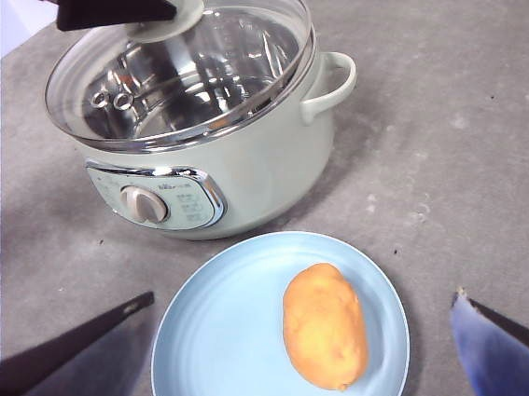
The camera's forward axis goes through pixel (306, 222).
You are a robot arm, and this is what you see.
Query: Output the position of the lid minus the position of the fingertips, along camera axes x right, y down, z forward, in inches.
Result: -7.4, -6.4, 12.1
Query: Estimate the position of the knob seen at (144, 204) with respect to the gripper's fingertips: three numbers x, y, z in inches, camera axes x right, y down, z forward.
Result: -5.2, -1.6, 8.4
